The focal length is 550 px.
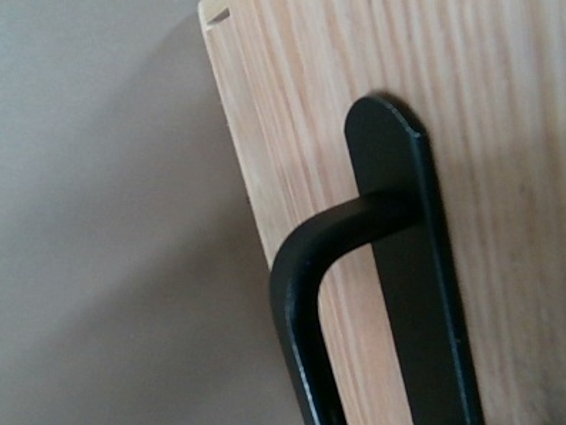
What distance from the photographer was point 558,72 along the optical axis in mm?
93

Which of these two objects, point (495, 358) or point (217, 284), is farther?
point (217, 284)

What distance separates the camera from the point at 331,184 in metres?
0.181

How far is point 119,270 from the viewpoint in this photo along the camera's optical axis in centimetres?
34.7

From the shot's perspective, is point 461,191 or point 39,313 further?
point 39,313

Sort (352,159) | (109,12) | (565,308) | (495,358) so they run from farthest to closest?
(109,12) > (352,159) > (495,358) > (565,308)

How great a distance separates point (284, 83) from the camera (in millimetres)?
197

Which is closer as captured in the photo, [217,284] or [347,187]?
[347,187]

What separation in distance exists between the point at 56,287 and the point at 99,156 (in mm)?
86

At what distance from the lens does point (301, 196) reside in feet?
0.690

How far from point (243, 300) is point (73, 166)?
0.142m

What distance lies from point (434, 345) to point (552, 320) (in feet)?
0.129

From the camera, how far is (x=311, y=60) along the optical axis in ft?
0.563

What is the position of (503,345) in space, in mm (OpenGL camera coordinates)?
(49, -30, -123)

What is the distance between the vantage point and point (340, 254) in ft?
0.435

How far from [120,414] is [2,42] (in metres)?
0.243

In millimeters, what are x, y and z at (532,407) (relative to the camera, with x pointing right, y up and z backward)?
(54, -42, -120)

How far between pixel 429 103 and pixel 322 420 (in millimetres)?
77

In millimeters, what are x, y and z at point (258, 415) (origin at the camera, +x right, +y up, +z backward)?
(-18, -150, -396)

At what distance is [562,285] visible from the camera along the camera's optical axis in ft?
0.340

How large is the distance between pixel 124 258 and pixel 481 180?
27.4 centimetres

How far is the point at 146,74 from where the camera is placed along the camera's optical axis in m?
0.337

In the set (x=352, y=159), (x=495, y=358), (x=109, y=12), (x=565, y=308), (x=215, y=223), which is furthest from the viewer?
(x=215, y=223)
